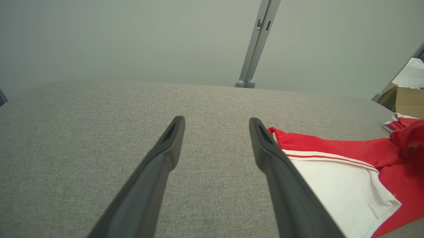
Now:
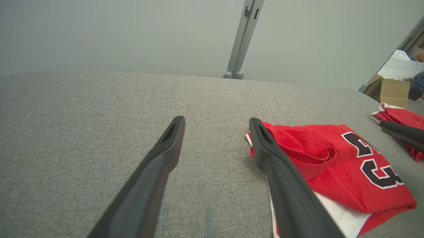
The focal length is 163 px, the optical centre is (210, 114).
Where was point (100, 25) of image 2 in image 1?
[123, 38]
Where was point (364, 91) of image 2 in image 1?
[378, 100]
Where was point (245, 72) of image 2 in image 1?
[257, 81]
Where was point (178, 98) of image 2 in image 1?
[197, 106]
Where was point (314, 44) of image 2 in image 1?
[326, 54]
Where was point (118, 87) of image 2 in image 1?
[143, 96]
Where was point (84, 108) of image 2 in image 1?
[115, 115]
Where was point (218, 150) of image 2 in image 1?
[235, 155]
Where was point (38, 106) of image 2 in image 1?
[75, 112]
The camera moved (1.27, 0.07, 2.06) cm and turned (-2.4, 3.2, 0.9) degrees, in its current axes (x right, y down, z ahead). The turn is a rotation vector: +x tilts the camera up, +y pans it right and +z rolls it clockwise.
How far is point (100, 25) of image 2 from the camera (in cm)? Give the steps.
Match in image 1: (123, 38)
Lens distortion: small
Corrected for the turn = (123, 38) rotated by (2.4, -3.2, -0.9) degrees = (108, 28)
Disparity in x = 108 - 100 = 8 px, too small to triangulate
Estimated depth ≈ 43.1 cm
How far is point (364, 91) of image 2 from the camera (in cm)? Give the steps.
Match in image 1: (378, 100)
Lens distortion: too large to triangulate
Estimated depth ≈ 88.7 cm
